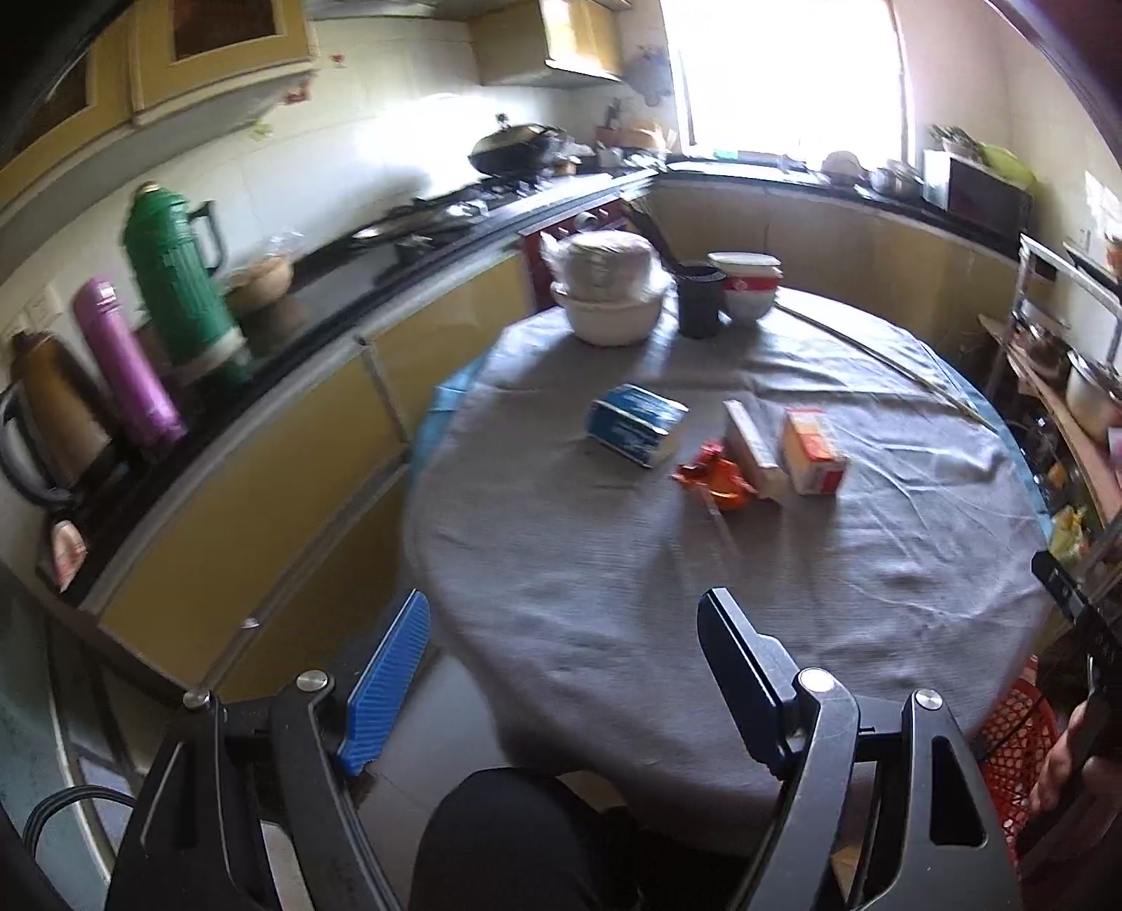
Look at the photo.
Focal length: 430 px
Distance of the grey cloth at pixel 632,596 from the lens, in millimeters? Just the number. 341
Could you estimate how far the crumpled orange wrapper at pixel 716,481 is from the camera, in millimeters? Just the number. 369
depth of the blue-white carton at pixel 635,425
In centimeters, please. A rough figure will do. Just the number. 44
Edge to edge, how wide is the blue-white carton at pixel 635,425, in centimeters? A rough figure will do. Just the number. 10
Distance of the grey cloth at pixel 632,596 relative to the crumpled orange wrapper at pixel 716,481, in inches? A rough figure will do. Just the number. 5
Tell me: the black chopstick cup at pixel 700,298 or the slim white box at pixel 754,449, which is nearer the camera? slim white box
